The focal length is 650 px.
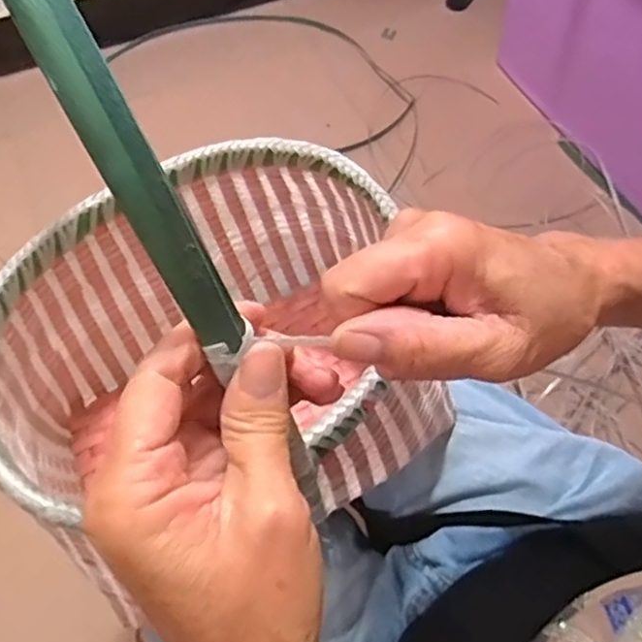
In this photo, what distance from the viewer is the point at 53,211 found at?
3.521 ft

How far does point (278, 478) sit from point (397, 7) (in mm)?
1325

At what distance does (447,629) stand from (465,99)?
962 millimetres

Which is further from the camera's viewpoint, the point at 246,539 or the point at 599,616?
the point at 599,616

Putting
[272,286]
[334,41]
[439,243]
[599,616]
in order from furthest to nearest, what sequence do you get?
1. [334,41]
2. [272,286]
3. [599,616]
4. [439,243]

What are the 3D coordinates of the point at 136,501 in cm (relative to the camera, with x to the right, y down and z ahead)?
(-5.4, 5.1, 20.3)

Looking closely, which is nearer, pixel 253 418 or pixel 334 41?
pixel 253 418

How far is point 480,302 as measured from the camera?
23.8cm

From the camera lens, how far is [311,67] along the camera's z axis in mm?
1181

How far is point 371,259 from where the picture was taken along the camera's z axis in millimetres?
231

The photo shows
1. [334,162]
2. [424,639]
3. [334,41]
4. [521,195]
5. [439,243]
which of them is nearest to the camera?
[439,243]

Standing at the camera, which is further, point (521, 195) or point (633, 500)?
point (521, 195)

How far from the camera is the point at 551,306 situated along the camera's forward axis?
239 millimetres

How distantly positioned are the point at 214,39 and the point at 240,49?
0.170ft

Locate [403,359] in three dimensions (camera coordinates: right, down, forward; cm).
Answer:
(3.0, 1.2, 23.2)

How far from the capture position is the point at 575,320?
246mm

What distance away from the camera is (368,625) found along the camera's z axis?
43.6 centimetres

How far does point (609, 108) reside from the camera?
1001 mm

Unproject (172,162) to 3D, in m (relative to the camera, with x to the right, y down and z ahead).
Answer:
(-0.096, -0.104, 0.409)

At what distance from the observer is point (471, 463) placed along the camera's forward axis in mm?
483

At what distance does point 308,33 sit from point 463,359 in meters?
1.123

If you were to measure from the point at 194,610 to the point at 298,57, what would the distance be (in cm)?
114.5

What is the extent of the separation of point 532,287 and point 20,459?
0.337 metres
